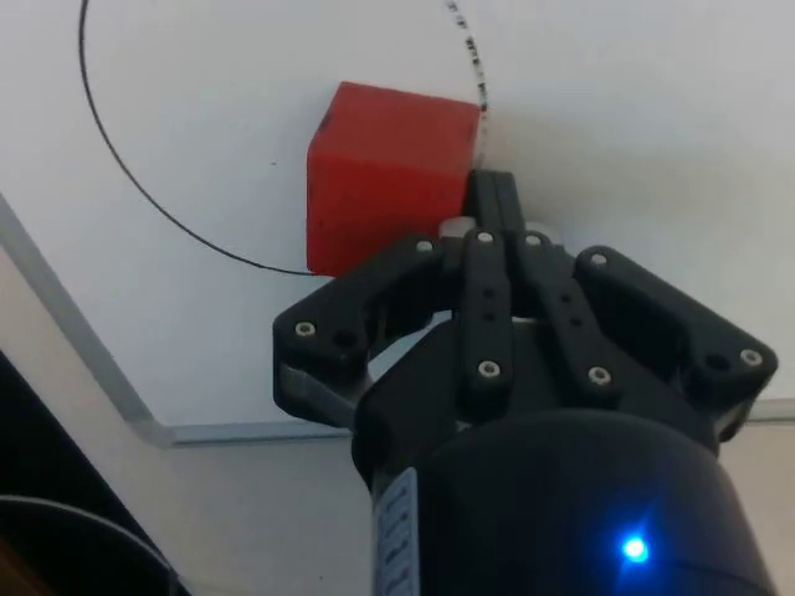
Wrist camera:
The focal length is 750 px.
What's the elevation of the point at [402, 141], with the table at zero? 39 millimetres.
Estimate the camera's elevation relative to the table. 251 millimetres.
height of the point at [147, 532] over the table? 0 millimetres.
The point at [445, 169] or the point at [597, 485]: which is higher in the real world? The point at [597, 485].
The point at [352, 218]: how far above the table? 62 millimetres.
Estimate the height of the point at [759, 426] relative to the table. 0 millimetres.
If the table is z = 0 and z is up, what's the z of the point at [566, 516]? 190 millimetres.
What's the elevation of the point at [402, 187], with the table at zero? 60 millimetres.
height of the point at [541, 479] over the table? 184 millimetres.
